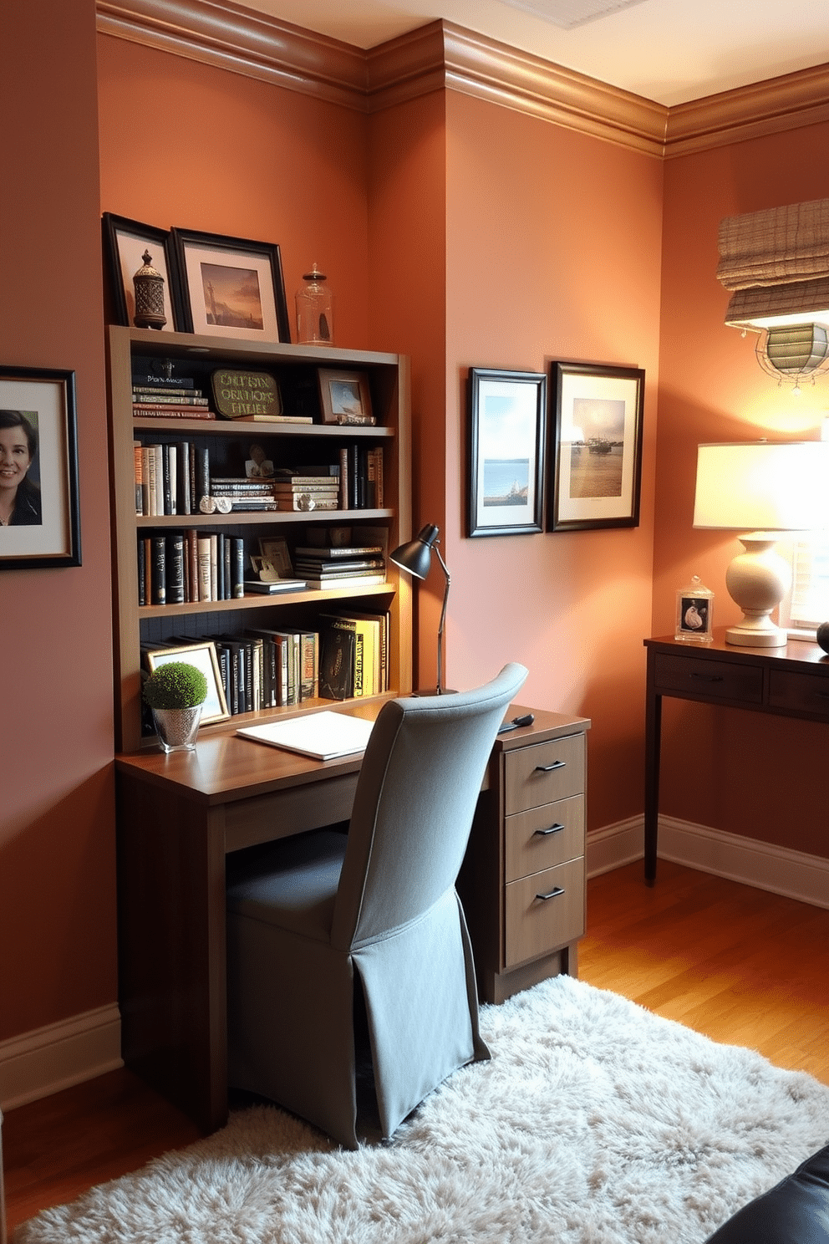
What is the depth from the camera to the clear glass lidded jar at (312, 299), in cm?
312.7
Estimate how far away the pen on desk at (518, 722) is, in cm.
292.8
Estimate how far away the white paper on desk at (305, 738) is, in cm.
277.0
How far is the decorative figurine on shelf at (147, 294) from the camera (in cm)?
268.4
